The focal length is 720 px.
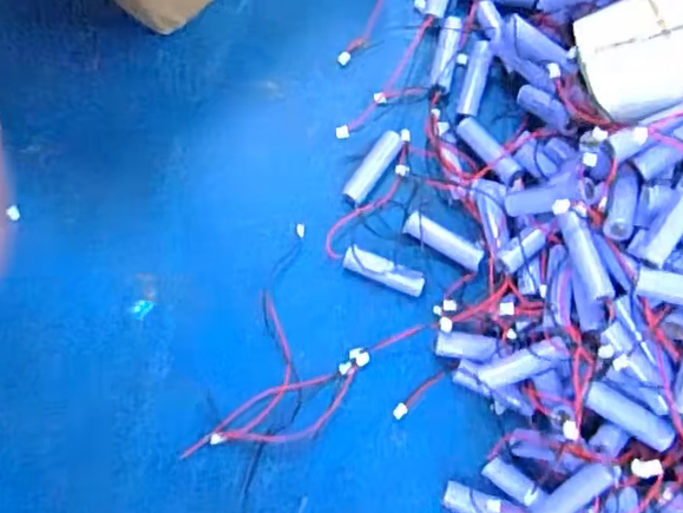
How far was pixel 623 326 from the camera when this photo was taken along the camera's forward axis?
0.356 metres

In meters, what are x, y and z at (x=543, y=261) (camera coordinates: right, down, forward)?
(0.114, 0.003, 0.400)

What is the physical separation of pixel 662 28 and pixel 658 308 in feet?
0.451

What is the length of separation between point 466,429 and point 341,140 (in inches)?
7.46

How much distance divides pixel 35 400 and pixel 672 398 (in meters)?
0.346

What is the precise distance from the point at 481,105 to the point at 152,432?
0.280 metres

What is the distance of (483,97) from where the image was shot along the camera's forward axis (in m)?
0.457

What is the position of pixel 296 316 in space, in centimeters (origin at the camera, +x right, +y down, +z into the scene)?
(-2.6, 3.6, 42.9)

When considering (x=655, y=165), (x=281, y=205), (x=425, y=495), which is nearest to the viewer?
(x=655, y=165)

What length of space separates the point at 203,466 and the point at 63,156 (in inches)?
8.13

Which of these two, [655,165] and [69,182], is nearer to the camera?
[655,165]

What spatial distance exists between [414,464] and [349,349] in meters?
0.074

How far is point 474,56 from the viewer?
45.8cm

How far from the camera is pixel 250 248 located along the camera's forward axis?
0.442m

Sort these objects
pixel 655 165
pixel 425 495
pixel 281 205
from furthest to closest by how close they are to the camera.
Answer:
pixel 281 205, pixel 425 495, pixel 655 165

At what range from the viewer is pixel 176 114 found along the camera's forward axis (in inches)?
18.27

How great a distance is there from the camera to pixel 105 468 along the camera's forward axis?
1.364ft

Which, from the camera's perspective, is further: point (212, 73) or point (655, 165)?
point (212, 73)

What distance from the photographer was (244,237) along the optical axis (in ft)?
1.458

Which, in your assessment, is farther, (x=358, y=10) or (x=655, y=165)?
(x=358, y=10)

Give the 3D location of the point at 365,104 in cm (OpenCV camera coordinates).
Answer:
(1.5, -9.6, 45.4)

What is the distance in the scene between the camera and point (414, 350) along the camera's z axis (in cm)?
41.9

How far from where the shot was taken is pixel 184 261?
44.2 centimetres
